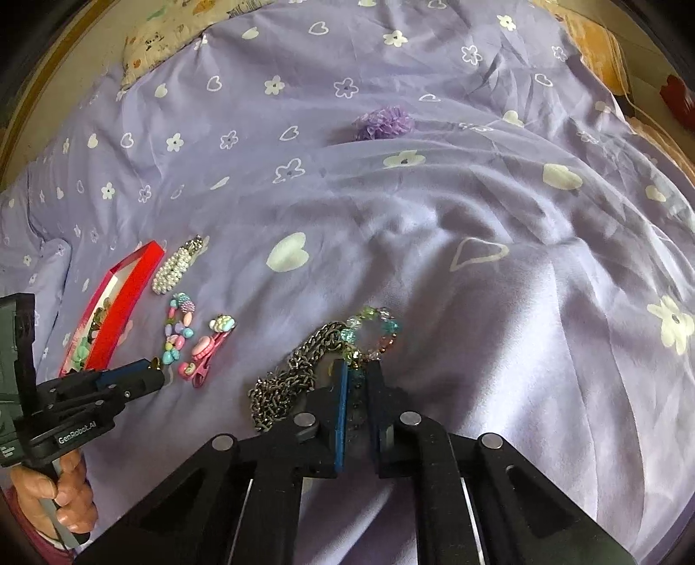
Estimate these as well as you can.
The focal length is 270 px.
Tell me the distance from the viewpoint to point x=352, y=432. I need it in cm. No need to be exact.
approx. 11 cm
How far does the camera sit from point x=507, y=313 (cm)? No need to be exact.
approx. 10 cm
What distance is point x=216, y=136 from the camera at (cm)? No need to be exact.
approx. 42 cm
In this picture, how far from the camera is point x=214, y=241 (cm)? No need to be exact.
approx. 26 cm
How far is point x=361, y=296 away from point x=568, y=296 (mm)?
approx. 117 mm
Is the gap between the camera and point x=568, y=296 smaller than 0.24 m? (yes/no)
yes
